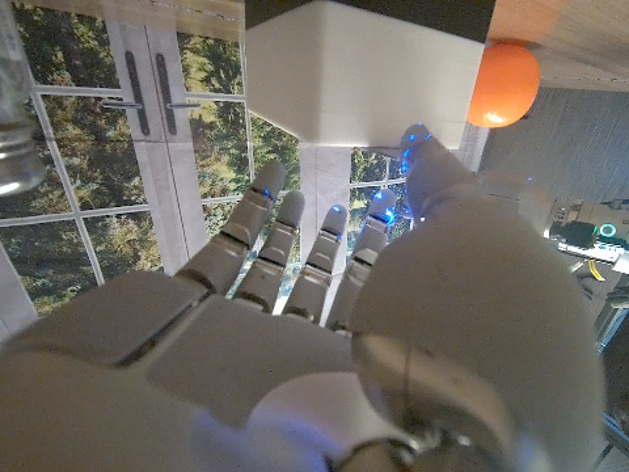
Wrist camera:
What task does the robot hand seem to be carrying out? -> It seems to be reaching for or grasping the white object in front of its fingers.
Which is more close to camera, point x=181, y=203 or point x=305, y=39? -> point x=305, y=39
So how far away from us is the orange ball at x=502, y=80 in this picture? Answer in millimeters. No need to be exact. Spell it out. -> two hundred seventy millimetres
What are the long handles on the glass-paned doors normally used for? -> opening and closing the doors
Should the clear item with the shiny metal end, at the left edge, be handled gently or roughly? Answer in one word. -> Gently
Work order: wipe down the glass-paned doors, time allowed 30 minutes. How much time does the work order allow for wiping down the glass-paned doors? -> 30 minutes
